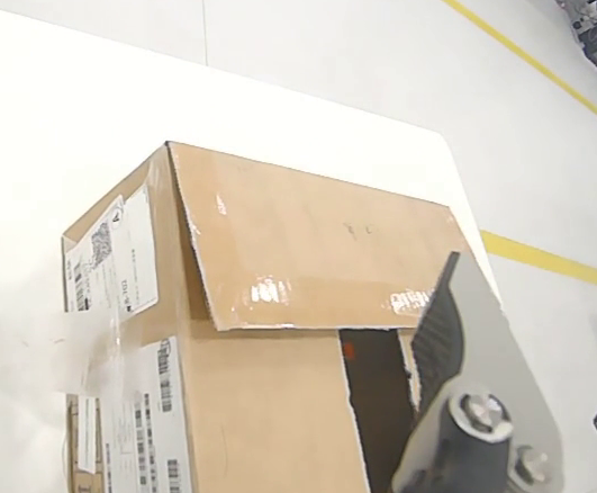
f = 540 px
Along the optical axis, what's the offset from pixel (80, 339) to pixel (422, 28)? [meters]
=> 2.36 meters
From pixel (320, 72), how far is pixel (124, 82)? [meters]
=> 1.55 meters
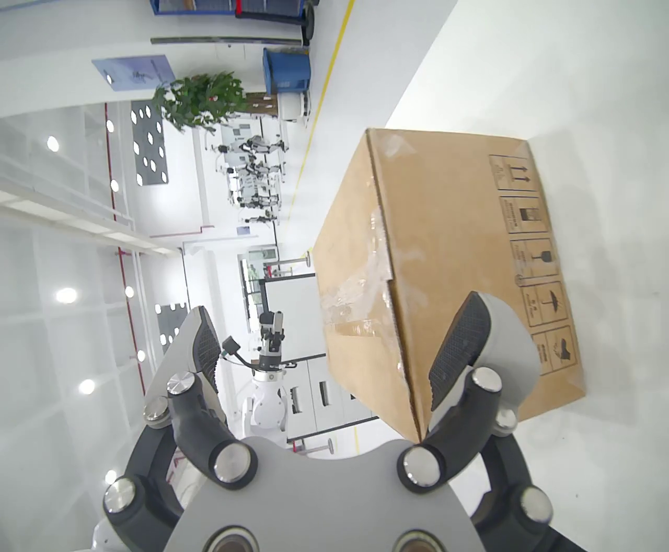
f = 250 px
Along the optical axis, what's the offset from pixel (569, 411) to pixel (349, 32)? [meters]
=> 1.76 meters
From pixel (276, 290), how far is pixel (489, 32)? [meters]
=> 0.95 meters
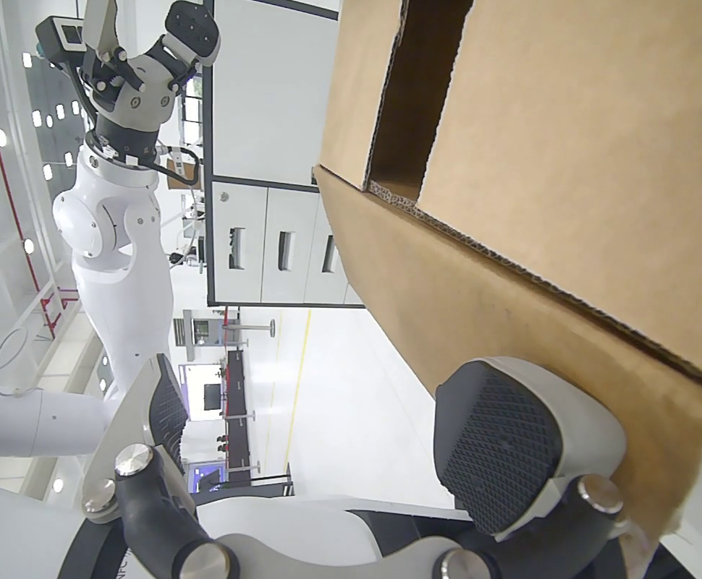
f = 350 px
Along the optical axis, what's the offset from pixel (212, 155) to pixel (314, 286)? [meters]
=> 0.27 meters
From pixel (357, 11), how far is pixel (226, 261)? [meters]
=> 0.80 meters
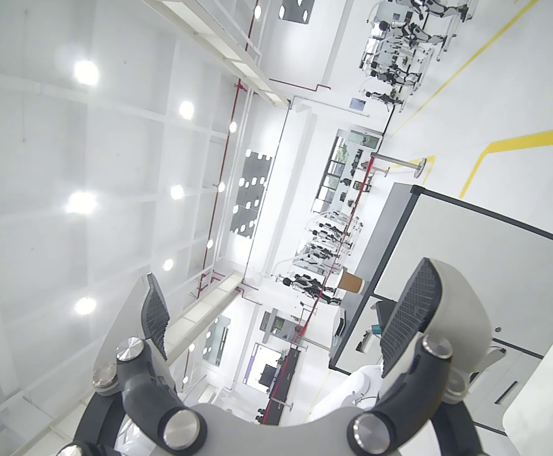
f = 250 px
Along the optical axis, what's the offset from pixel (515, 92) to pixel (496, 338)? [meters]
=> -1.23 meters
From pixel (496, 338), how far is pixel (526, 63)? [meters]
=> 2.48 meters
